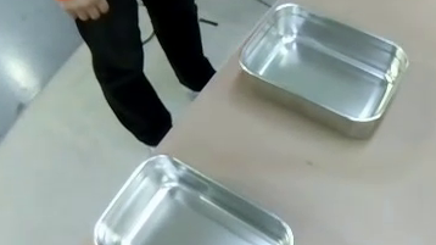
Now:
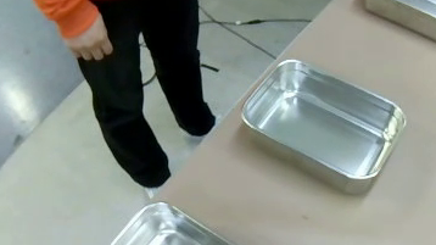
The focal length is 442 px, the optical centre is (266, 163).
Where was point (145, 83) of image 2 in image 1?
[144, 41]
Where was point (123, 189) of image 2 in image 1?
[128, 148]
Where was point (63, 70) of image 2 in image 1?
[62, 33]
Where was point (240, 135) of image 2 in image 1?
[240, 83]
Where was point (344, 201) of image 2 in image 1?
[348, 145]
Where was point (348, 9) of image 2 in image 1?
out of view
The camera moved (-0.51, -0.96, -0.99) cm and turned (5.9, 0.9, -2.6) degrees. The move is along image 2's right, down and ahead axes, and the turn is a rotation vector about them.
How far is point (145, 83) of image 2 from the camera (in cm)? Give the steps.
Match in image 1: (144, 41)
Lens distortion: too large to triangulate
Estimated depth ≈ 182.0 cm
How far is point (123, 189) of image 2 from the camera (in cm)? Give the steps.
Match in image 1: (128, 148)
Lens distortion: too large to triangulate
Estimated depth ≈ 158.0 cm
